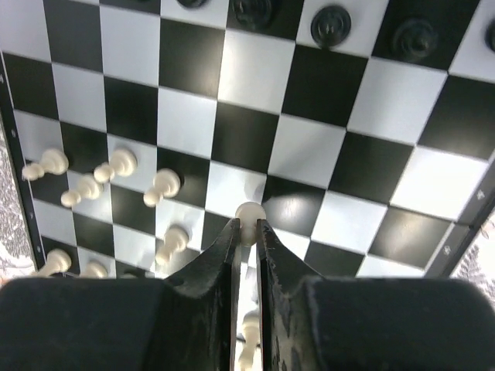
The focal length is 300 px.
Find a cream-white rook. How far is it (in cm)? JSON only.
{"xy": [175, 239], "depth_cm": 18.6}
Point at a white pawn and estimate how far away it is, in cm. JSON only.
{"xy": [54, 162], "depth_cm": 18.2}
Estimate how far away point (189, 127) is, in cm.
15.8
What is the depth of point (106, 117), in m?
0.168
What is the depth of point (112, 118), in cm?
16.7
